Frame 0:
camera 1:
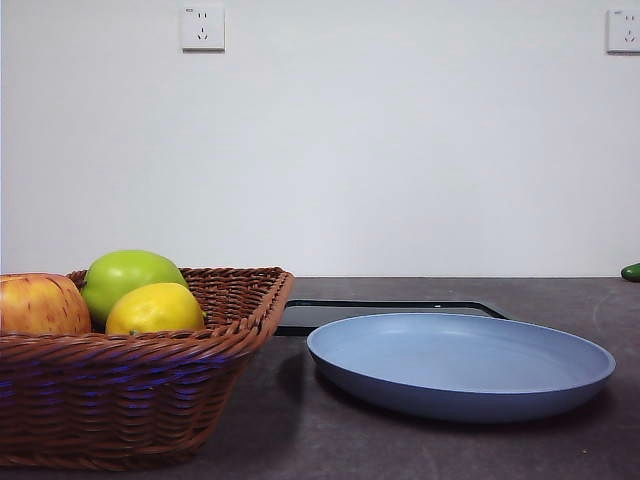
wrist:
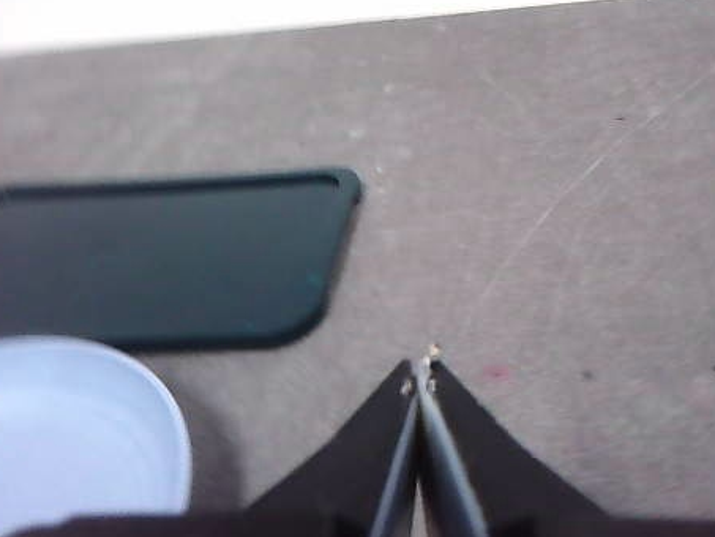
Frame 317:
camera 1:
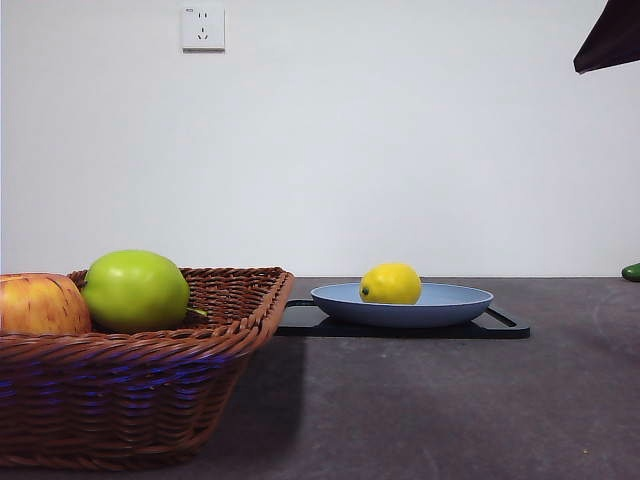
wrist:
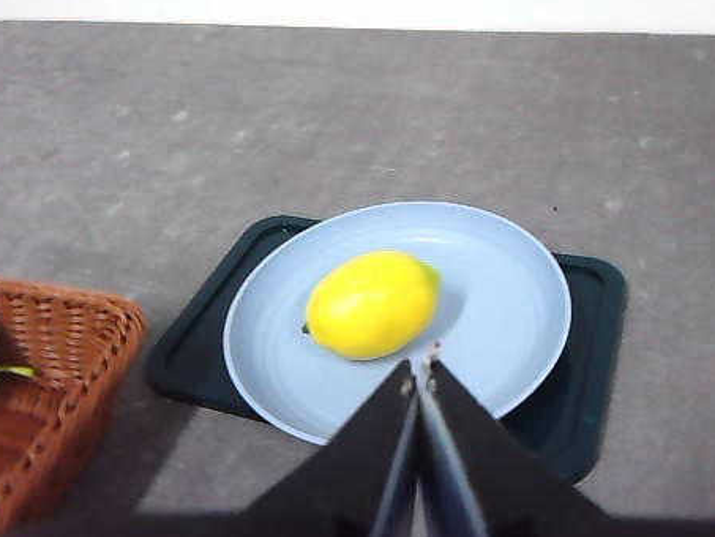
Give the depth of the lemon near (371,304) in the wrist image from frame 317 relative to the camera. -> Approximately 15.0 inches
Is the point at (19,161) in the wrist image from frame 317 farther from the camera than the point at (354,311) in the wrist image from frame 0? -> Yes
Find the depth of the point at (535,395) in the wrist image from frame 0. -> Approximately 11.3 inches
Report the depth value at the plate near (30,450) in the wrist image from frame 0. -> Approximately 12.4 inches
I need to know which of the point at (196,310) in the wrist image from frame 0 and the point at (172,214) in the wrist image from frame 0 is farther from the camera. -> The point at (172,214) in the wrist image from frame 0
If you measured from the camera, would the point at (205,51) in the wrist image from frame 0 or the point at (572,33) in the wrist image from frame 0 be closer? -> The point at (572,33) in the wrist image from frame 0
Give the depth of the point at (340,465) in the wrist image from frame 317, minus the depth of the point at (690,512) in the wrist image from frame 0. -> -5.7 inches
